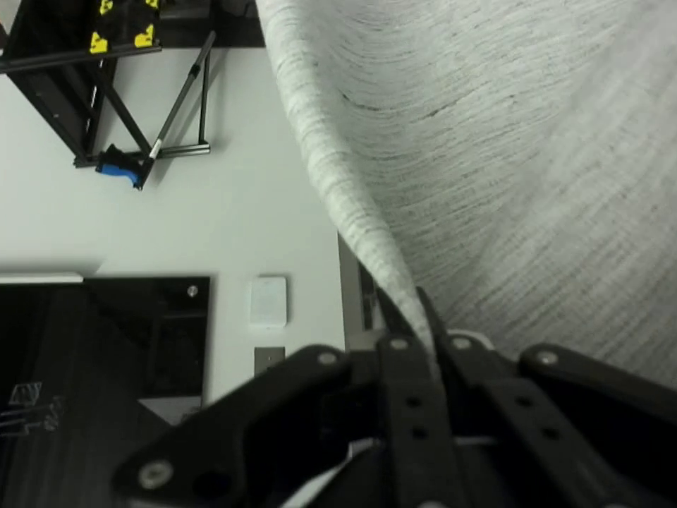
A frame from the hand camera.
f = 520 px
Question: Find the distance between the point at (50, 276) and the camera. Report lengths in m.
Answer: 1.324 metres from the camera.

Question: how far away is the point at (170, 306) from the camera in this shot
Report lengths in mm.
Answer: About 1302 millimetres from the camera.

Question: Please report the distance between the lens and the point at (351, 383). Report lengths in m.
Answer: That's 0.122 metres.

